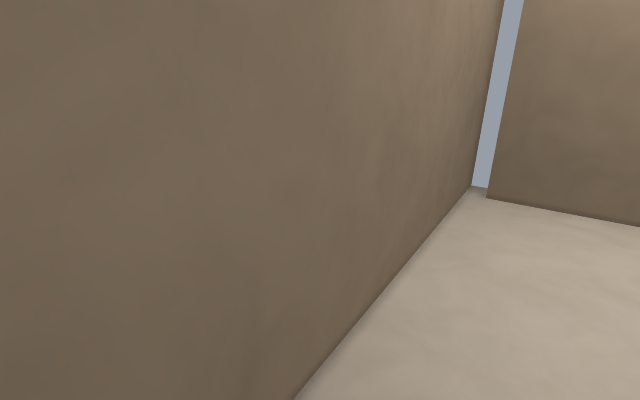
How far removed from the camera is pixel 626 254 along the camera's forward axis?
2191 mm

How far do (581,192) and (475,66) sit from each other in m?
1.092

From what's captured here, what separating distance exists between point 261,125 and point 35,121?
375 mm

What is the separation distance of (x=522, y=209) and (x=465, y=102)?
899 mm

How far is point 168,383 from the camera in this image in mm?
664

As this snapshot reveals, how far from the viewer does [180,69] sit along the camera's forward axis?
0.560 metres

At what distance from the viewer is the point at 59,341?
1.591 ft

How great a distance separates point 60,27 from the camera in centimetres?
41.8

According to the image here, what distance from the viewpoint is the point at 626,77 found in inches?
97.50

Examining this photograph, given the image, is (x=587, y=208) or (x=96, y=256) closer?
(x=96, y=256)

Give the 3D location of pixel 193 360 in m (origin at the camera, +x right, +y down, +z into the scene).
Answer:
(-0.210, 0.266, 0.707)

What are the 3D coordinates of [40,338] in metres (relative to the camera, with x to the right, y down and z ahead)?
(-0.304, 0.151, 0.464)

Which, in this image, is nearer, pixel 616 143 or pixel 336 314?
pixel 336 314

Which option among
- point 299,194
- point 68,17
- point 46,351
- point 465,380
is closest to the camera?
point 68,17

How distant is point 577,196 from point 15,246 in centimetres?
303.4

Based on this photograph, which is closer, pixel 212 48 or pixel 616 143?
pixel 212 48

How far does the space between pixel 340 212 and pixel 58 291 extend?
74.7 centimetres

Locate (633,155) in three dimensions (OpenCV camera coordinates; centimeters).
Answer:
(187.3, -26.6, 255.0)

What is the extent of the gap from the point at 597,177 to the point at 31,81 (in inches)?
118.96

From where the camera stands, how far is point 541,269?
1952mm

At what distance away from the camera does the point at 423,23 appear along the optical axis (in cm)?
143.5

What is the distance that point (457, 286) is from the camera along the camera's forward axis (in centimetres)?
174.5

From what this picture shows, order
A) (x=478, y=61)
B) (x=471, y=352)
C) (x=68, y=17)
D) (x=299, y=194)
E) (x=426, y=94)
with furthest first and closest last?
(x=478, y=61), (x=426, y=94), (x=471, y=352), (x=299, y=194), (x=68, y=17)
